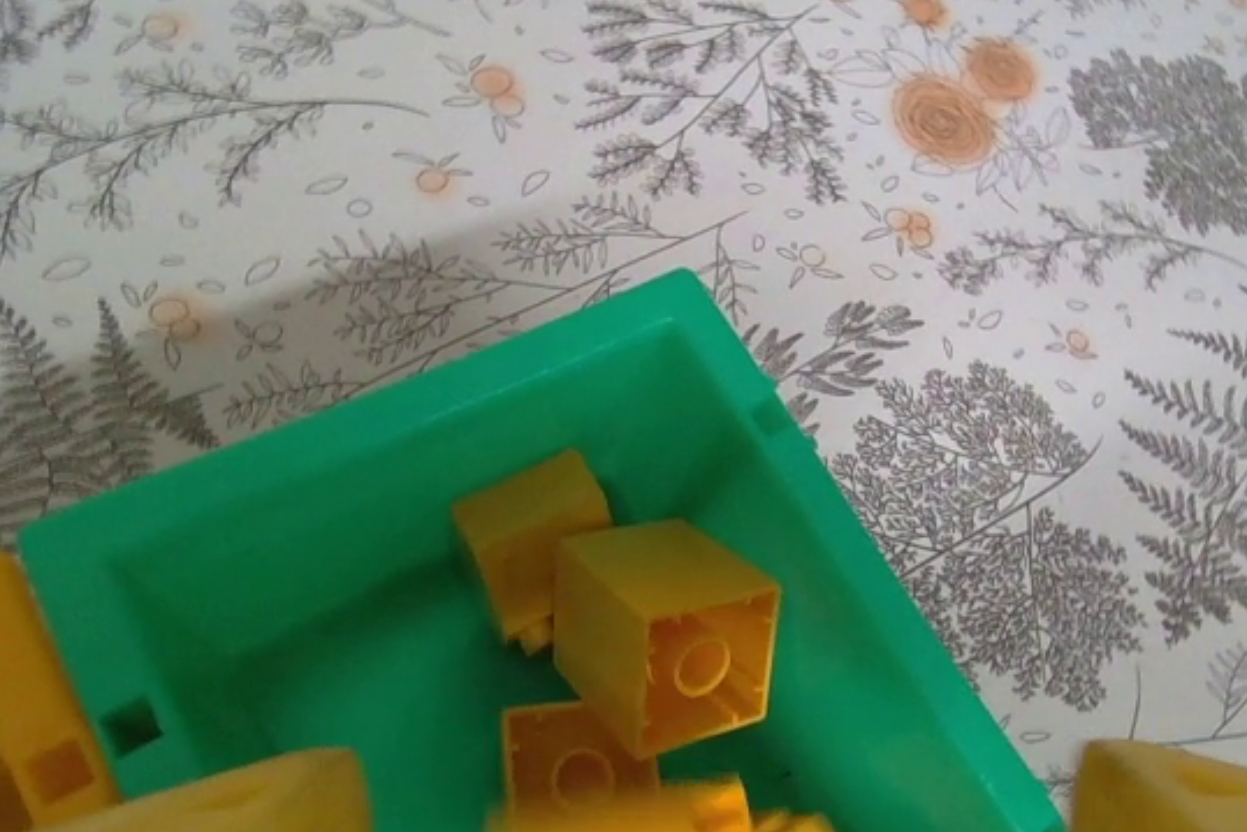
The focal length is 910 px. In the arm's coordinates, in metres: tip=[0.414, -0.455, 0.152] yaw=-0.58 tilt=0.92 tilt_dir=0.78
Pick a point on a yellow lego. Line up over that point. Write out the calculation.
Yellow lego: at (664, 617)
Spot straight below the gripper: (602, 827)
Error right in the picture ≈ 0.007 m
Error up in the picture ≈ 0.036 m
Picture right, in the arm's axes = (cos(yaw), sin(yaw)) = (cos(-0.58), sin(-0.58)) = (0.836, -0.548)
Picture up, in the arm's axes = (-sin(yaw), cos(yaw)) = (0.548, 0.836)
Move = error right · picture right + error up · picture up = 0.007 · (0.836, -0.548) + 0.036 · (0.548, 0.836) = (0.026, 0.026) m
New position = tip + move = (0.414, -0.455) + (0.026, 0.026) = (0.440, -0.429) m
Distance to move = √(0.026² + 0.026²) = 0.037 m
Lined up before moving (within 0.02 m)? 0.037 ≥ 0.02, so no
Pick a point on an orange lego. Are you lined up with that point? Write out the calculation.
Orange lego: at (31, 768)
Spot straight below the gripper: (602, 827)
Error right in the picture ≈ -0.083 m
Error up in the picture ≈ 0.006 m
Picture right, in the arm's axes = (cos(yaw), sin(yaw)) = (cos(-0.58), sin(-0.58)) = (0.836, -0.548)
Picture up, in the arm's axes = (-sin(yaw), cos(yaw)) = (0.548, 0.836)
Move = error right · picture right + error up · picture up = -0.083 · (0.836, -0.548) + 0.006 · (0.548, 0.836) = (-0.066, 0.051) m
New position = tip + move = (0.414, -0.455) + (-0.066, 0.051) = (0.348, -0.404) m
Distance to move = √((-0.066)² + 0.051²) = 0.083 m
Lined up (within 0.02 m)? 0.083 ≥ 0.02, so no
